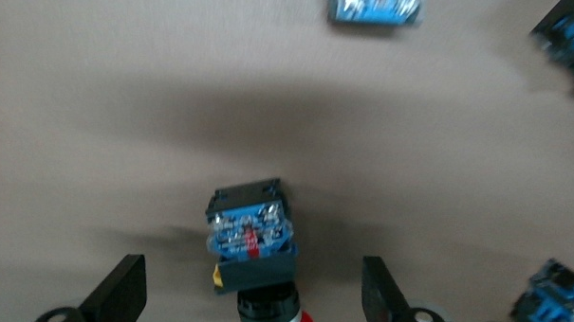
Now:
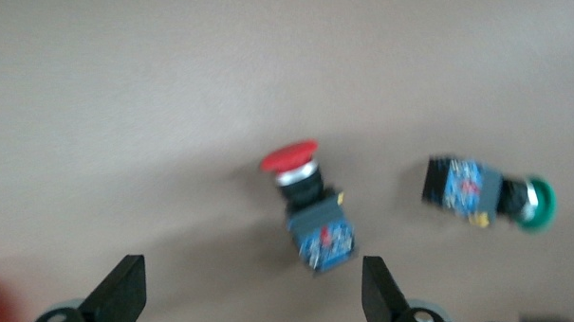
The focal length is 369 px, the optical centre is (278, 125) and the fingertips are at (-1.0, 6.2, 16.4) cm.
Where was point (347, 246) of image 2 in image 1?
[408, 9]
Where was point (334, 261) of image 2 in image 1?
[379, 20]
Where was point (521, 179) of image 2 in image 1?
out of view
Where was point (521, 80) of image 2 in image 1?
out of view
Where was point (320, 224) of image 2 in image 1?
out of view
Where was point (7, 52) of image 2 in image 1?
out of view
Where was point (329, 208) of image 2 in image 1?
out of view
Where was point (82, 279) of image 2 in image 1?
out of view
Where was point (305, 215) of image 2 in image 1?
out of view
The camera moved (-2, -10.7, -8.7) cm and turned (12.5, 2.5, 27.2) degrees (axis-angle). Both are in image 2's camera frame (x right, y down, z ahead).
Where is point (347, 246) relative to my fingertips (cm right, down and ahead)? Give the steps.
Match in image 1: (408, 9)
Lens distortion: small
Corrected for the turn = (408, 9) rotated by (-12.5, -2.5, -27.2) degrees = (339, 52)
Disparity in y = 52 - 246 = -194 px
Pixels from centre = 52 - 125 = -73 px
Depth = (focal length · move down - pixels from centre · move ahead) / disparity = (369 · (-10.7) - (-73) · (-8.7)) / (-194) = (-3948.3 - 635.1) / (-194) = -4583.4 / (-194) = 23.6 cm
Right of the camera = (x - centre x) · depth / focal length = (347 - 278) · 23.6 / 369 = 4.4 cm
Down from the camera = (y - centre y) · depth / focal length = (246 - 125) · 23.6 / 369 = 7.7 cm
Offset = (right, down, depth) - fingertips = (4.4, 7.7, 23.6) - (-1.0, 6.2, 16.4) = (5.4, 1.5, 7.2) cm
Would the fingertips close on that exact spot? no
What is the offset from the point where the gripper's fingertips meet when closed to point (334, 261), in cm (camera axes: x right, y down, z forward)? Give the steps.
Match in image 1: (379, 20)
Lens distortion: small
Corrected for the turn = (379, 20) rotated by (-12.5, -2.5, -27.2) degrees = (321, 72)
Disparity in y = 72 - 261 = -189 px
Pixels from centre = 72 - 125 = -53 px
Depth = (focal length · move down - pixels from centre · move ahead) / disparity = (369 · (-10.7) - (-53) · (-8.7)) / (-189) = (-3948.3 - 461.1) / (-189) = -4409.4 / (-189) = 23.3 cm
Right of the camera = (x - centre x) · depth / focal length = (334 - 278) · 23.3 / 369 = 3.5 cm
Down from the camera = (y - centre y) · depth / focal length = (261 - 125) · 23.3 / 369 = 8.6 cm
Offset = (right, down, depth) - fingertips = (3.5, 8.6, 23.3) - (-1.0, 6.2, 16.4) = (4.5, 2.4, 6.9) cm
Would the fingertips close on that exact spot? no
